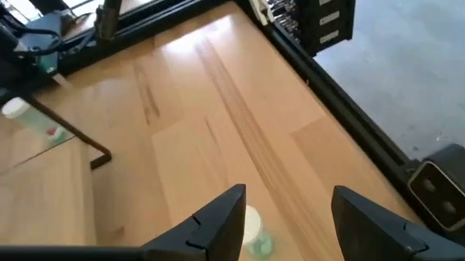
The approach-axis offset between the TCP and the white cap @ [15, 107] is 195mm.
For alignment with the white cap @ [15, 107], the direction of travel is left.
